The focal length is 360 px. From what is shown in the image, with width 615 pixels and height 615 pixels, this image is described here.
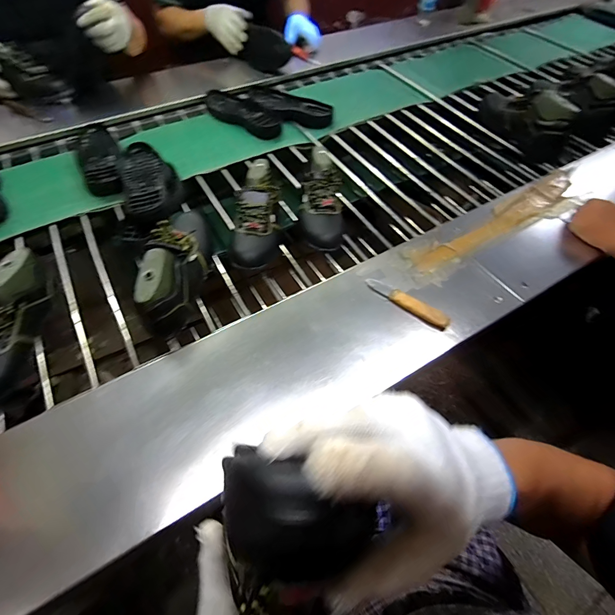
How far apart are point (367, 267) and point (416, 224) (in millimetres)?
233

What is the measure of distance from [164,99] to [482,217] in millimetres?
1228

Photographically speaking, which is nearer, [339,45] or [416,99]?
[416,99]

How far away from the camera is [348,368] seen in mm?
576

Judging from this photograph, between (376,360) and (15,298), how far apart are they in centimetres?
59.2

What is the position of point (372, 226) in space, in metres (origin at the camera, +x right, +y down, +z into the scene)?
(0.150, -0.187, 0.828)

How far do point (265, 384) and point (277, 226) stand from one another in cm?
34.5

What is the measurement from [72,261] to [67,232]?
66mm

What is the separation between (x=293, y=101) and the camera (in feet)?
3.654

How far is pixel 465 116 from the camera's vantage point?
44.81 inches

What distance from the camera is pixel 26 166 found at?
92.1 cm

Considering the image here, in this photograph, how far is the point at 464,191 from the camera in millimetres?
918

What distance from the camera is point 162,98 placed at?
134.9 centimetres

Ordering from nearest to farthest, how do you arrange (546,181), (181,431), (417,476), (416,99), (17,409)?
(417,476), (181,431), (17,409), (546,181), (416,99)

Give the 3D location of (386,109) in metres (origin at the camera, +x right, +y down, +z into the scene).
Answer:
(0.268, -0.675, 1.217)

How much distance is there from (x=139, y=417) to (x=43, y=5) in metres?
1.413

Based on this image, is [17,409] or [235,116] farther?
[235,116]

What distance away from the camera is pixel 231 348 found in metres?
0.602

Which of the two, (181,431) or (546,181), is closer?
(181,431)

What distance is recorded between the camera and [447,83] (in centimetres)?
133.5

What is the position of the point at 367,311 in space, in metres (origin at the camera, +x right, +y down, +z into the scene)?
(0.107, 0.008, 0.642)

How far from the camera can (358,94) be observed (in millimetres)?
1261

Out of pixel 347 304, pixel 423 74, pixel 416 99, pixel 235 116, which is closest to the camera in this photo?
pixel 347 304
